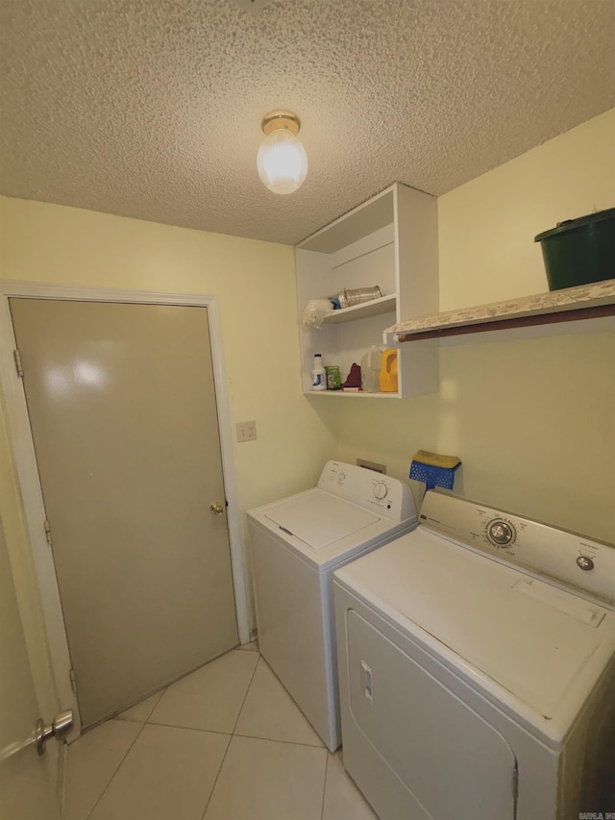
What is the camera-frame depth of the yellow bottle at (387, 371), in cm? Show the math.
Edge pixels: (388, 349), (388, 393)
Physical size parallel to the image plane ≈ 21.9 cm
Size in pixels = 393 - 349 = 44 px
Focal length ≈ 320 px
Distance from the camera = focal length × physical size / size in pixels = 320 × 21.9 / 44 = 159.3 cm
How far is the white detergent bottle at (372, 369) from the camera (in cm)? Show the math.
Edge pixels: (372, 346), (369, 393)
Physical size parallel to the image plane ≈ 25.8 cm
Size in pixels = √((372 - 369)² + (393 - 346)²) = 47 px
Distance from the camera = focal length × physical size / size in pixels = 320 × 25.8 / 47 = 175.7 cm
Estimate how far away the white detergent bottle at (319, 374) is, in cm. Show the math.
Edge pixels: (317, 353), (319, 390)
Physical size parallel to the image plane ≈ 23.1 cm
Size in pixels = √((319 - 317)² + (390 - 353)²) = 37 px
Distance from the camera = focal length × physical size / size in pixels = 320 × 23.1 / 37 = 199.8 cm
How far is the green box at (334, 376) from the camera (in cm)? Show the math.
Edge pixels: (332, 365), (334, 390)
Physical size parallel to the image plane ≈ 15.8 cm
Size in pixels = √((334 - 332)² + (390 - 365)²) = 25 px
Distance from the camera = focal length × physical size / size in pixels = 320 × 15.8 / 25 = 202.2 cm
